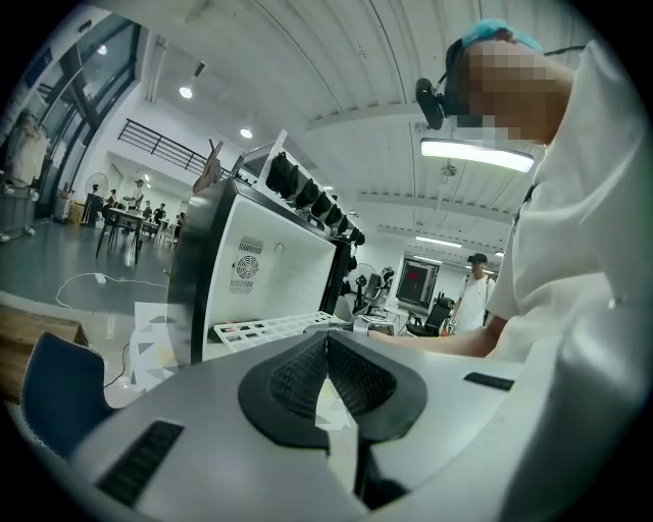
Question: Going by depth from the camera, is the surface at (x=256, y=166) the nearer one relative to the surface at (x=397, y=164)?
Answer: yep

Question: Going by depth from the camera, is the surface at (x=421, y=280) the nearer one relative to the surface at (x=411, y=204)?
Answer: nope

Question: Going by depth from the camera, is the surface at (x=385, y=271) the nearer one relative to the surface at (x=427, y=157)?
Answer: nope

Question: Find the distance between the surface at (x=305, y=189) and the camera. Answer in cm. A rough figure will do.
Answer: It's 114 centimeters away.

